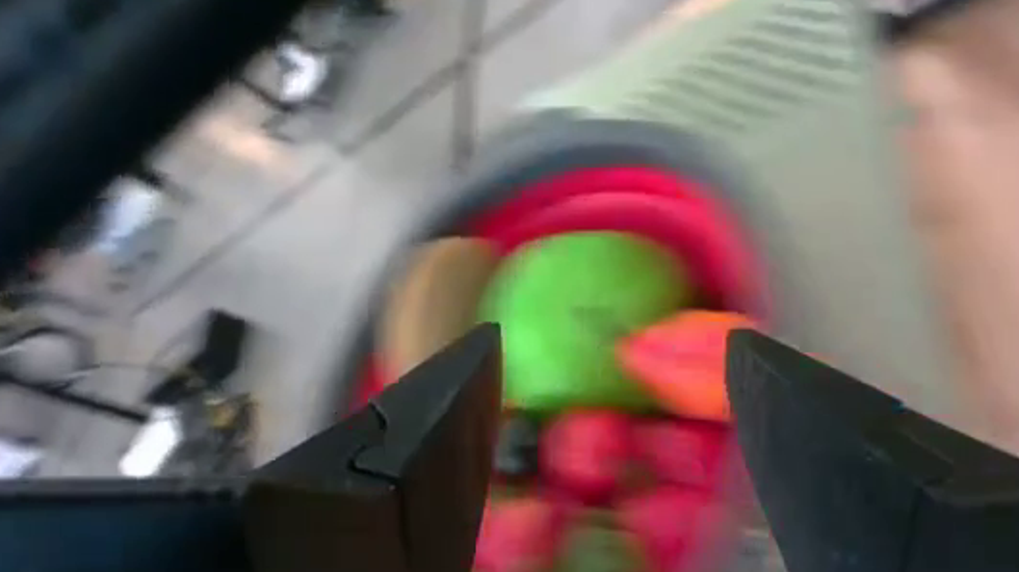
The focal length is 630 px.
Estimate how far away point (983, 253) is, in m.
0.326
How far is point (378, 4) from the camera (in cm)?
393.5
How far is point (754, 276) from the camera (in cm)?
15.8
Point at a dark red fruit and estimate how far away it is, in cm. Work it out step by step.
Pixel: (584, 447)
Opposite edges: (577, 499), (592, 411)
Size in the image = √((592 − 577)² + (499 − 411)²) = 89 px
True size ≈ 2.5 cm
Depth = focal length × true size ÷ size in the image = 630 × 2.5 ÷ 89 = 17.7 cm
